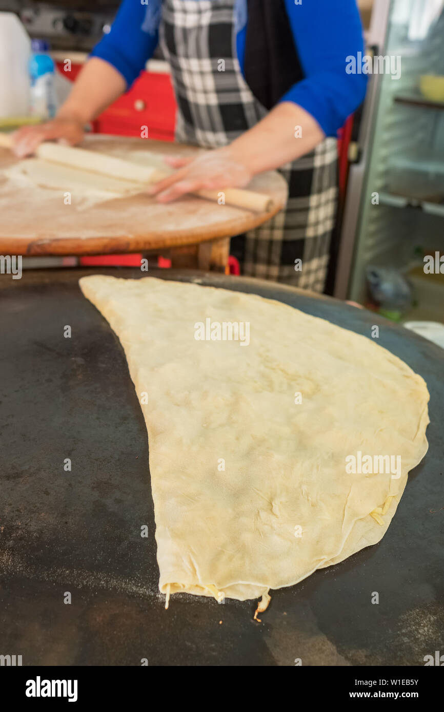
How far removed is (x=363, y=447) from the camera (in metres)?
0.82

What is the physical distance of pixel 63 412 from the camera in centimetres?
85

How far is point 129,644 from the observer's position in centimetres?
55

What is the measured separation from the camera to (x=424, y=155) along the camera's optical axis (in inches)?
115

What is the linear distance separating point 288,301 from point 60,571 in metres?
0.78

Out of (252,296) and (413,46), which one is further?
(413,46)

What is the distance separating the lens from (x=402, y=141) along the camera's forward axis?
284 cm

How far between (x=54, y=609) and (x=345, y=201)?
2603mm

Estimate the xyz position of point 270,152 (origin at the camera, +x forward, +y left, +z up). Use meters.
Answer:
(1.46, -0.12, 0.52)

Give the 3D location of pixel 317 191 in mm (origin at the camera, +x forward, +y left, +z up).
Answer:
(1946, -321, 555)

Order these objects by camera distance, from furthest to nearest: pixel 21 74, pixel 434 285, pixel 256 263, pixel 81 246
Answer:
pixel 434 285, pixel 21 74, pixel 256 263, pixel 81 246

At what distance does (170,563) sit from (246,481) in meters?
0.17

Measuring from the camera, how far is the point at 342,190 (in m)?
2.82

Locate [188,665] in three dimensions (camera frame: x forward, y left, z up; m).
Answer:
(0.53, 0.03, -0.29)

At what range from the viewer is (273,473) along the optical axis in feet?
2.49

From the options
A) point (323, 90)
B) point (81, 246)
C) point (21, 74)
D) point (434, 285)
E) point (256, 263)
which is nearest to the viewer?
point (81, 246)

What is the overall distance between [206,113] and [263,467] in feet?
4.80

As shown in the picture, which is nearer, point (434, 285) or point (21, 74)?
point (21, 74)

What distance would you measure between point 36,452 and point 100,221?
638mm

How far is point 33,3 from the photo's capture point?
372cm

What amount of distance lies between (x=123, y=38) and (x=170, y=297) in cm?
127

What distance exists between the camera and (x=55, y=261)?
3.47 m
